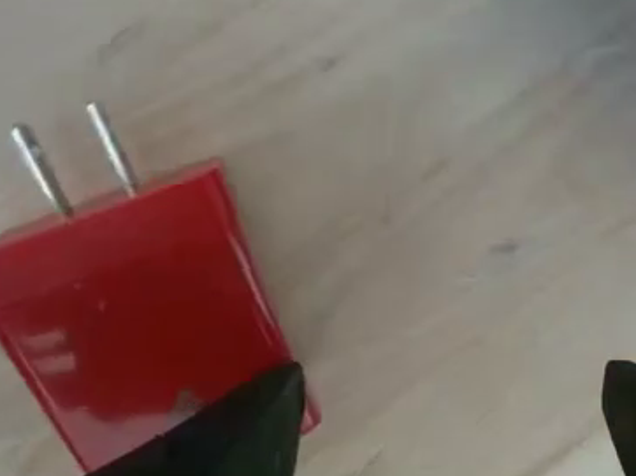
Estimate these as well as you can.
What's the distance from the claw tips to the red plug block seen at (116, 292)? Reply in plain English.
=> The distance from the fingertips to the red plug block seen at (116, 292) is 6.7 centimetres.
